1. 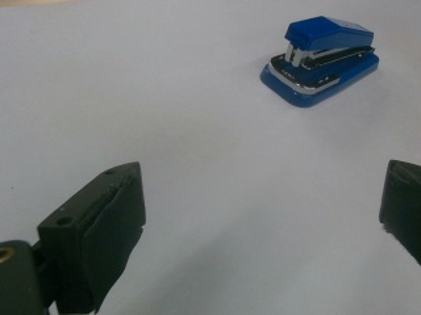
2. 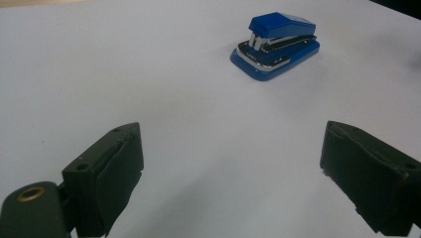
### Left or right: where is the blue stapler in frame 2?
right

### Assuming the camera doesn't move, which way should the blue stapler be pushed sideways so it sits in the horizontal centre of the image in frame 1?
left

